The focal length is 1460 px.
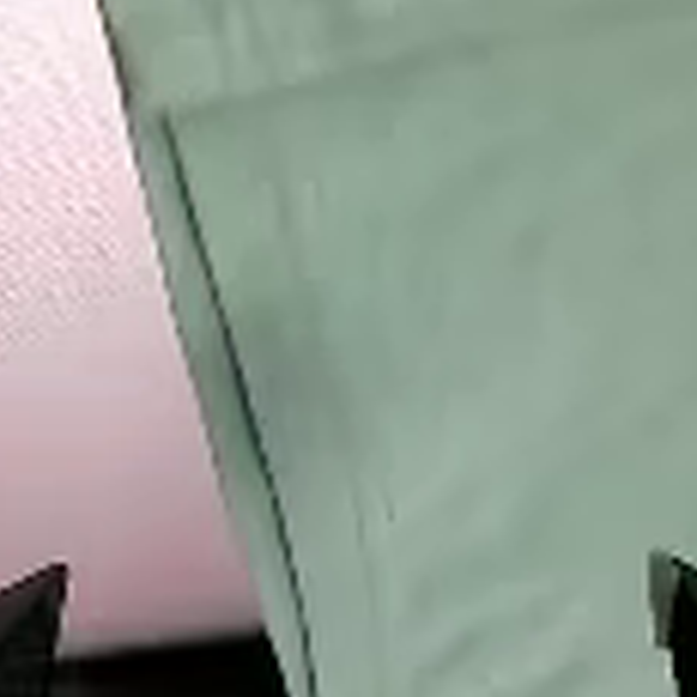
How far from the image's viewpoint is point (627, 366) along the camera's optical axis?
0.277m

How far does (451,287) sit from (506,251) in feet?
0.038

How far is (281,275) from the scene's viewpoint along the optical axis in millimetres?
254

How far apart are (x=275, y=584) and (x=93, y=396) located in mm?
60

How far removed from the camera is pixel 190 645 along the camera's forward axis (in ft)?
0.994

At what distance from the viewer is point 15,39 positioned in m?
0.223

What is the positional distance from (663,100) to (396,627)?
4.98 inches

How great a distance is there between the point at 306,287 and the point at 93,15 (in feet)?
0.198

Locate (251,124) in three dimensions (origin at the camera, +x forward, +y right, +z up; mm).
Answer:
(237, -16, 36)

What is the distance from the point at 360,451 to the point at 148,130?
0.078m

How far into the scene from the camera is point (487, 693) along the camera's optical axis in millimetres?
325

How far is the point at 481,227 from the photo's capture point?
25.4cm

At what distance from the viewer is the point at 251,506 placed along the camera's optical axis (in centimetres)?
28.4

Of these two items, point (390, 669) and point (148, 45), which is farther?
point (390, 669)

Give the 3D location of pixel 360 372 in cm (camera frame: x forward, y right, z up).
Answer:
(26.8, 0.2, -0.4)

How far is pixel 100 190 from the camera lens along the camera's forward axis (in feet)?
0.789

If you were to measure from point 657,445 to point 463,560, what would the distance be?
0.046m

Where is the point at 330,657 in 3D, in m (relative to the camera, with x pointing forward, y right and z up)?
(0.310, -0.004, -0.066)

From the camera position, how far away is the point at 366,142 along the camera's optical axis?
0.241 m
